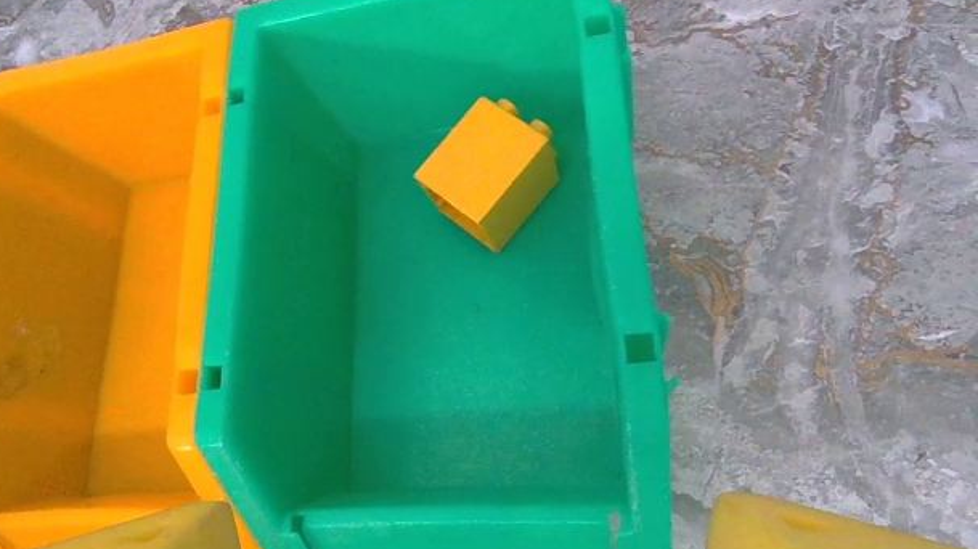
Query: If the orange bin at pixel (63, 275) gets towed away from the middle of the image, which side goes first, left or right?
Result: left
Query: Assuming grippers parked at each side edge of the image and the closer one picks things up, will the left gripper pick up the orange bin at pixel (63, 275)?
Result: yes
